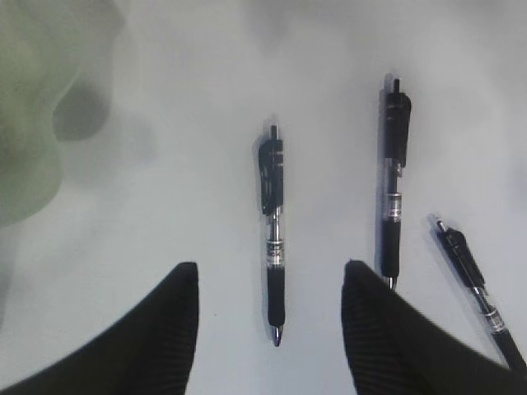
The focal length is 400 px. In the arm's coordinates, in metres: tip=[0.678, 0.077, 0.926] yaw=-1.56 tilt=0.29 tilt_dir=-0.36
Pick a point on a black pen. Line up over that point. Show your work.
Black pen: at (398, 104)
Spot straight below the gripper: (244, 209)
Error right in the image ~ 0.098 m
Error up in the image ~ 0.069 m
Image right, in the arm's axes = (cos(yaw), sin(yaw)) = (cos(-1.56), sin(-1.56)) = (0.011, -1.000)
Image up, in the arm's axes = (-sin(yaw), cos(yaw)) = (1.000, 0.011)
Move = error right * image right + error up * image up = 0.098 * (0.011, -1.000) + 0.069 * (1.000, 0.011) = (0.070, -0.097) m
Goal = tip + move = (0.678, 0.077) + (0.070, -0.097) = (0.748, -0.020) m
Length of the move = sqrt(0.070**2 + (-0.097)**2) = 0.120 m
Lined up before the move (within 0.02 m)? 0.120 >= 0.02, so no
